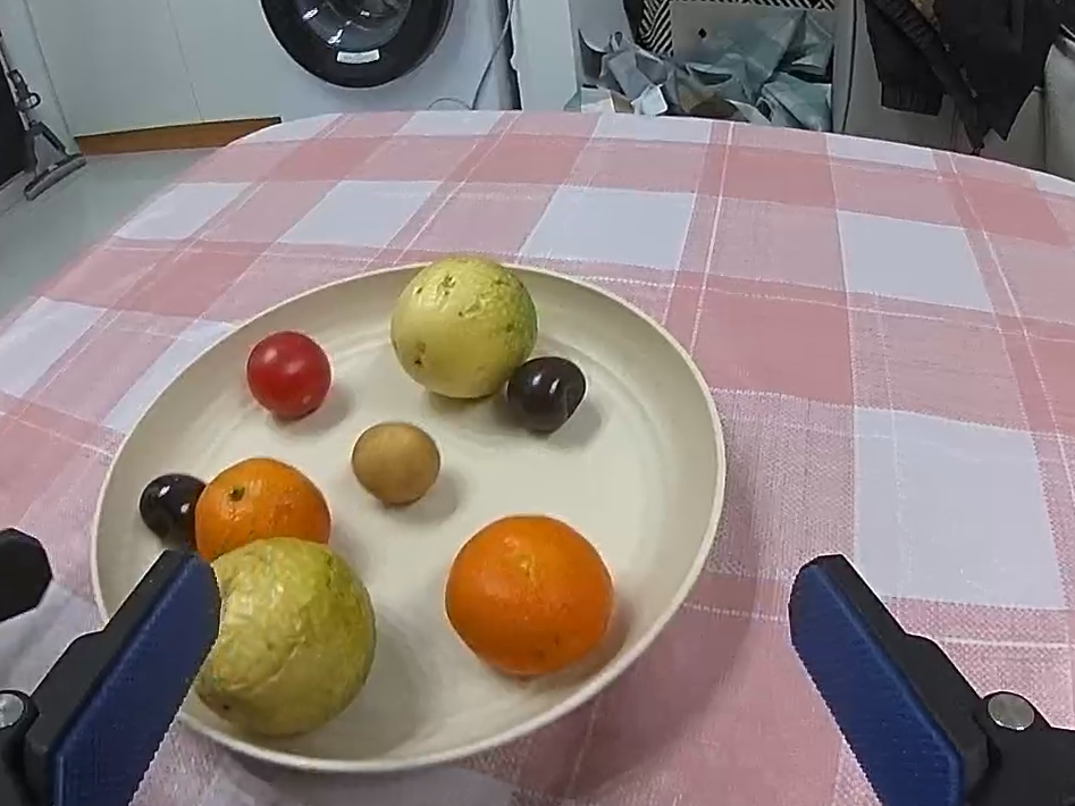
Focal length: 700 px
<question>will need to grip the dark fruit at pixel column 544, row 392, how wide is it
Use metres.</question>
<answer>0.024 m.</answer>
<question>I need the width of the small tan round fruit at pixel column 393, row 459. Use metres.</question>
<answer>0.025 m.</answer>
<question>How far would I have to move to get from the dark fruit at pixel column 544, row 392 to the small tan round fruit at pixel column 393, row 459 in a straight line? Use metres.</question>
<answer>0.053 m.</answer>
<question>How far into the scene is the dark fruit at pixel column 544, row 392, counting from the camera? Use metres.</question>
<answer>0.221 m.</answer>
